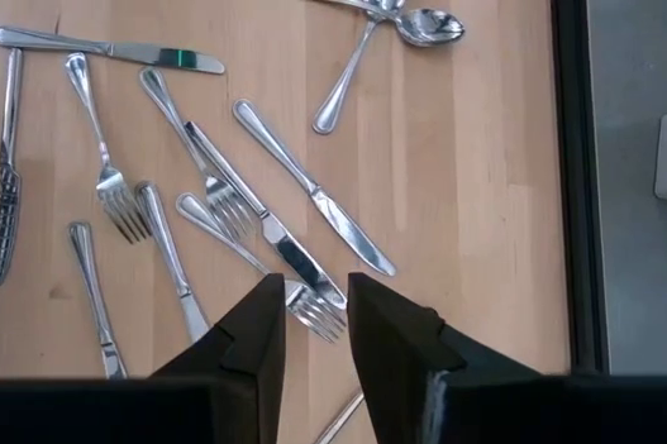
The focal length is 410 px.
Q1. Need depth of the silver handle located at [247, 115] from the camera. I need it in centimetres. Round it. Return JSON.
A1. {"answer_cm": 39}

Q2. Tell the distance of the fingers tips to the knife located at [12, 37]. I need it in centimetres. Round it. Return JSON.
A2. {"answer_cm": 43}

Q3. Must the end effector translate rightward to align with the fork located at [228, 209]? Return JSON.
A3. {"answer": false}

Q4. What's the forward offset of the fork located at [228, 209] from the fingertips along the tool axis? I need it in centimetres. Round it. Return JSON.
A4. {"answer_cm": 27}

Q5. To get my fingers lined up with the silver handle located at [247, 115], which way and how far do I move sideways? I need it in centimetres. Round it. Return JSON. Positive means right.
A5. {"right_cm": -4}

